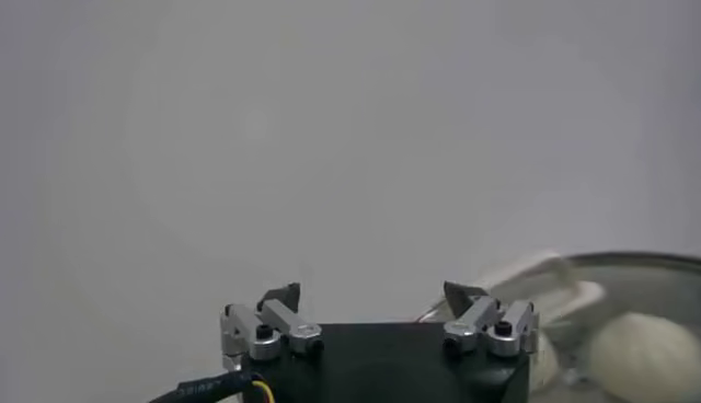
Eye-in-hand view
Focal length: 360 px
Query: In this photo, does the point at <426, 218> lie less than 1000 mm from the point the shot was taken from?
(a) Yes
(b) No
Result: (a) Yes
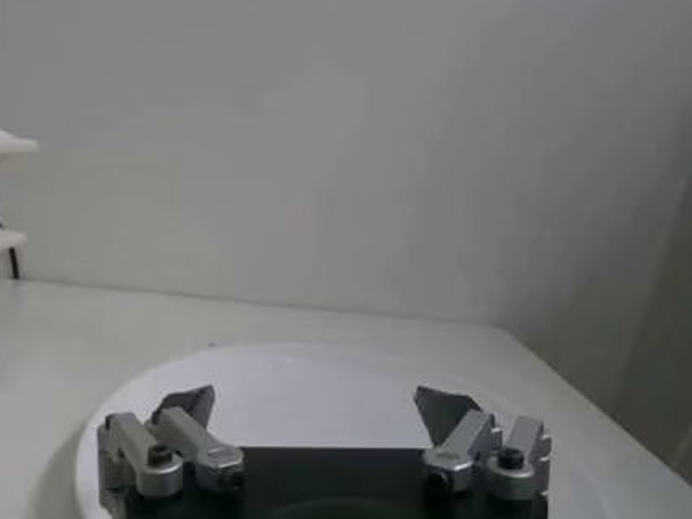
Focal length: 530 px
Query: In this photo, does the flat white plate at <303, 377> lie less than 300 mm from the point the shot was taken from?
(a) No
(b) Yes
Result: (a) No
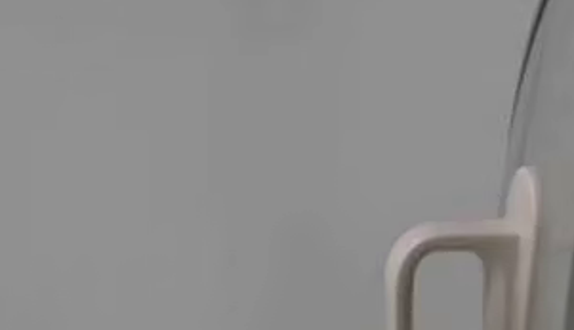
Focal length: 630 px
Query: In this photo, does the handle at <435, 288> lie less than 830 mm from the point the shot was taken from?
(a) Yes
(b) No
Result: (a) Yes
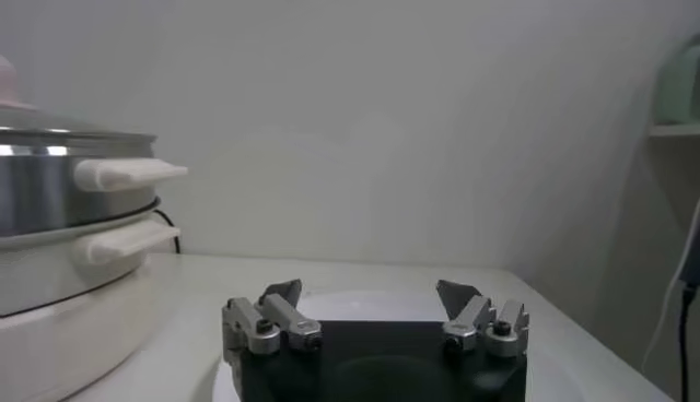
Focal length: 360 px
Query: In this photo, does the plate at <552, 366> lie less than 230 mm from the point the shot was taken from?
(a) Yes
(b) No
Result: (b) No
